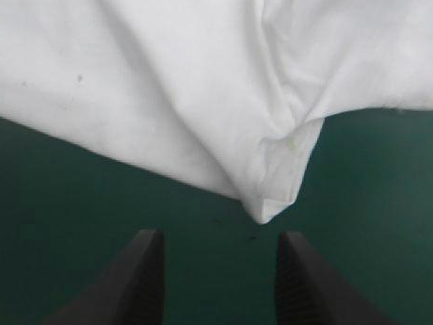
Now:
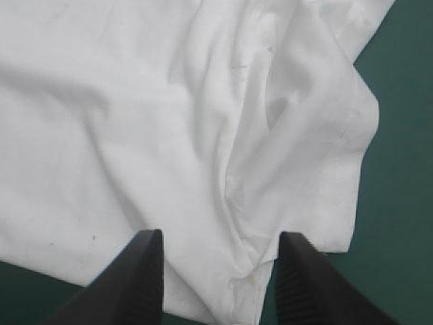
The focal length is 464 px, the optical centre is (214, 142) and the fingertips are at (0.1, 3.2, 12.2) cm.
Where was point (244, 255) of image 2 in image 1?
[284, 108]
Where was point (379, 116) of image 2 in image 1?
out of view
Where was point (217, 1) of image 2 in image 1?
out of view
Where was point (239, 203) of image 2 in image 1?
[284, 28]
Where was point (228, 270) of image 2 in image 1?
[259, 128]
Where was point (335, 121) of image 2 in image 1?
out of view
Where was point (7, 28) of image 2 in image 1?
out of view
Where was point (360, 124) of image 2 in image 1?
out of view
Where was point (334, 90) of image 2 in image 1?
out of view
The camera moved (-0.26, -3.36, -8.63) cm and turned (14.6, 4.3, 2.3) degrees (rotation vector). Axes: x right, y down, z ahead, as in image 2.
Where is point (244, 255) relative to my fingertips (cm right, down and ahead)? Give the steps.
Match in image 1: (284, 108)
Lens distortion: small
With the camera's turn undone = (284, 108) rotated by (-14.6, -4.3, -2.3) degrees = (250, 225)
Disparity in y = 225 - 255 = -30 px
Pixels from centre = 225 - 142 = 83 px
Depth = (focal length * move down - pixels from centre * move ahead) / disparity = (464 * (-3.36) - 83 * (-8.63)) / (-30) = (-1559.04 - (-716.29)) / (-30) = -842.75 / (-30) = 28.1 cm
Right of the camera = (x - centre x) * depth / focal length = (244 - 214) * 28.1 / 464 = 1.8 cm
Down from the camera = (y - centre y) * depth / focal length = (255 - 142) * 28.1 / 464 = 6.8 cm
Offset = (right, down, depth) - fingertips = (1.8, 6.8, 28.1) - (0.1, 3.2, 12.2) = (1.7, 3.6, 15.9) cm
Between the fingers? no
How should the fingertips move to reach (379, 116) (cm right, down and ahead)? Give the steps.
Match in image 1: out of view, so can't triangulate
Depth ≈ 28.6 cm
Right of the camera = (x - centre x) * depth / focal length = (379 - 214) * 28.6 / 464 = 10.2 cm
Down from the camera = (y - centre y) * depth / focal length = (116 - 142) * 28.6 / 464 = -1.6 cm
Offset = (right, down, depth) - fingertips = (10.2, -1.6, 28.6) - (0.1, 3.2, 12.2) = (10.1, -4.8, 16.4) cm
Between the fingers? no
